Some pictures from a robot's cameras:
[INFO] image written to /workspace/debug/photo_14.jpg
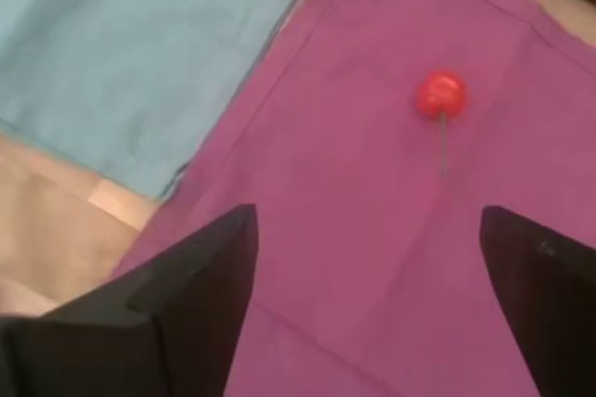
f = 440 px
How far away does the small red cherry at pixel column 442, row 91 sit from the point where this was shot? Roughly 8.8 inches.
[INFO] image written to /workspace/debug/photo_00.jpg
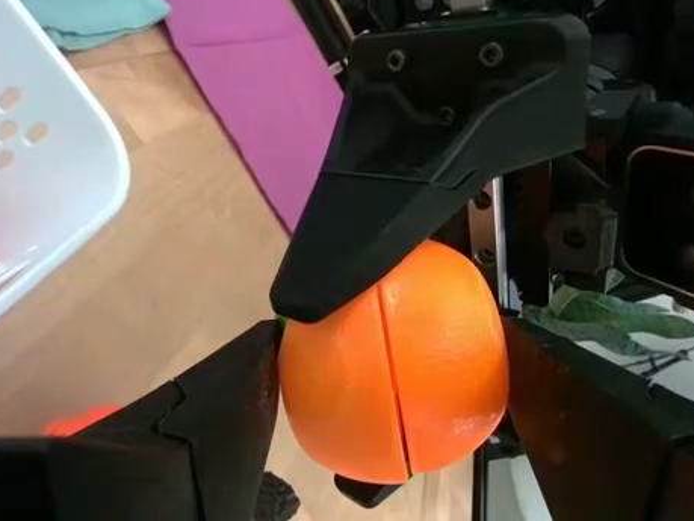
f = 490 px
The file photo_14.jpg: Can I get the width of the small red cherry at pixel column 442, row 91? 1.0 inches
